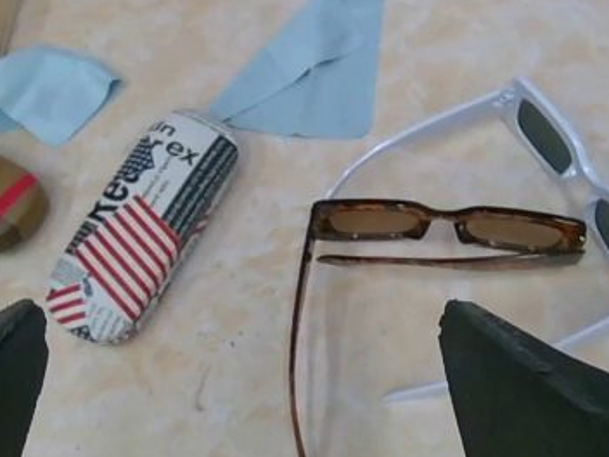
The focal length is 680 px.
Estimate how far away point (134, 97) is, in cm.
49.4
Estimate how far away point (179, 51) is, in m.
0.51
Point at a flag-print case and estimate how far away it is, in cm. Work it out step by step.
Pixel: (113, 274)
Edge pixels: (76, 333), (210, 119)
Size in pixels = sqrt((210 - 76)^2 + (333 - 119)^2) = 252 px
Real size: about 15.4 cm
Distance from the camera = focal length * real size / size in pixels = 680 * 15.4 / 252 = 41.6 cm
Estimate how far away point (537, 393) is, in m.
0.10
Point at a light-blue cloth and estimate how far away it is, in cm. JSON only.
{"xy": [308, 83], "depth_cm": 46.9}
